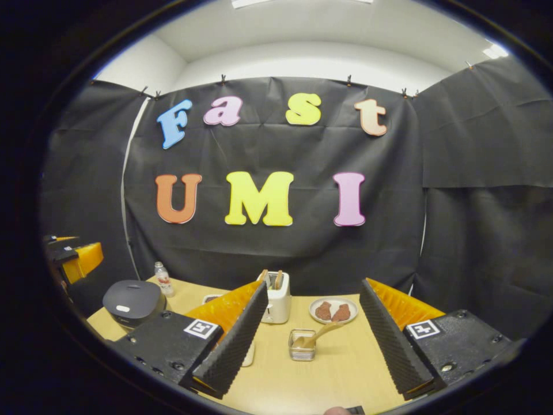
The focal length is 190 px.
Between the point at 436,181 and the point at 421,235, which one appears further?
the point at 421,235

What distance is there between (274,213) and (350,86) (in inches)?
40.83

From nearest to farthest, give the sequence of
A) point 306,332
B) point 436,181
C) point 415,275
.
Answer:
1. point 306,332
2. point 436,181
3. point 415,275

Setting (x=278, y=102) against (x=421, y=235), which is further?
(x=278, y=102)

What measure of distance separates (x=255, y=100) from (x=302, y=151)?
49.4 centimetres

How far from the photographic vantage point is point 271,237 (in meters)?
0.940

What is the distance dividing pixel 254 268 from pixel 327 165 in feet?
2.384

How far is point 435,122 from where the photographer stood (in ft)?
2.121

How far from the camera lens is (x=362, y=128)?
88.3 centimetres

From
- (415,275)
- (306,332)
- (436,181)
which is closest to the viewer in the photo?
(306,332)

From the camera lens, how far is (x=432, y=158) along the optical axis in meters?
0.720

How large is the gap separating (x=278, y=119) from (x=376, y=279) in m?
1.168

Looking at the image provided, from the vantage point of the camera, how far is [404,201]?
0.829 meters

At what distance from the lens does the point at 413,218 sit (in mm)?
818

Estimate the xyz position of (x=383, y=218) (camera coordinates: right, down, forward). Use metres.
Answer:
(0.554, 0.062, 0.856)

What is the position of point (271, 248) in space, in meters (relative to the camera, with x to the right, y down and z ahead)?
(-0.030, 0.237, 0.933)

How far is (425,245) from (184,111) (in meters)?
1.768

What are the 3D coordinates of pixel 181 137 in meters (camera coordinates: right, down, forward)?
(-0.618, -0.484, 0.977)

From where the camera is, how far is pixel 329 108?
914 mm

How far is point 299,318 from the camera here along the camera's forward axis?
0.610 metres

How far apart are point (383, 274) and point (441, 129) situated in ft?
3.251

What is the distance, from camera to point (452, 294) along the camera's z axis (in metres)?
0.488
